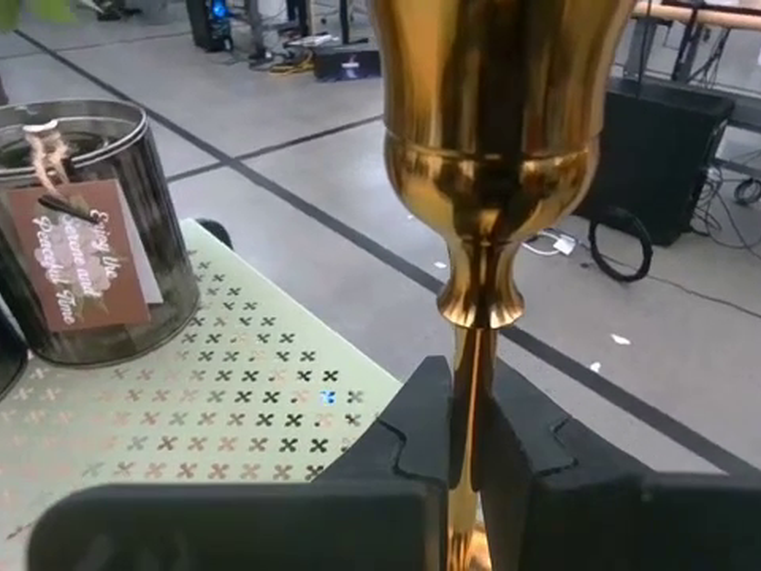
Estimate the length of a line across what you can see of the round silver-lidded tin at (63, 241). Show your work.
Real size ≈ 11.3 cm
Endpoints: (22, 105), (100, 363)
Size in pixels = √((100 − 22)² + (363 − 105)²) = 270 px
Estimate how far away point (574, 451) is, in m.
0.066
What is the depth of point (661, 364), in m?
1.530
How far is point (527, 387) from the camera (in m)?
0.087
